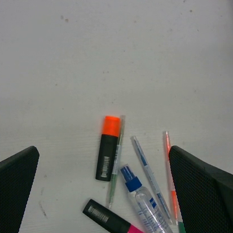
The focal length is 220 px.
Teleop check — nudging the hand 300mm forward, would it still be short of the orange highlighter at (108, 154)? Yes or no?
no
